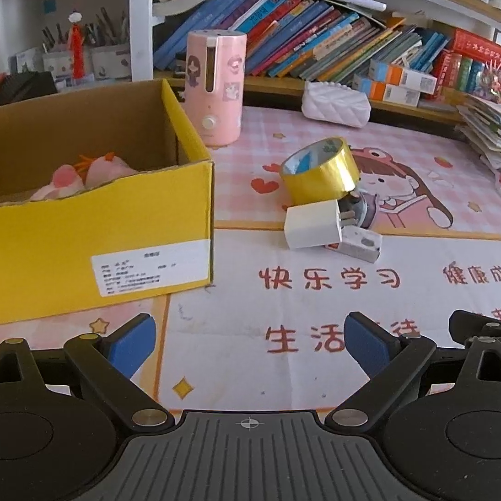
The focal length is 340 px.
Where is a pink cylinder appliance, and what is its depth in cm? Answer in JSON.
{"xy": [215, 54], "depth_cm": 39.4}
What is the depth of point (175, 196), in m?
0.217
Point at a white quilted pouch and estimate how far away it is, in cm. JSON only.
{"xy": [327, 102], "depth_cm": 56.3}
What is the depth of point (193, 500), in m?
0.039
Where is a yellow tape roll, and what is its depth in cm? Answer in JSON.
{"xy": [322, 172], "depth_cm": 33.1}
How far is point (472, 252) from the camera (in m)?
0.355
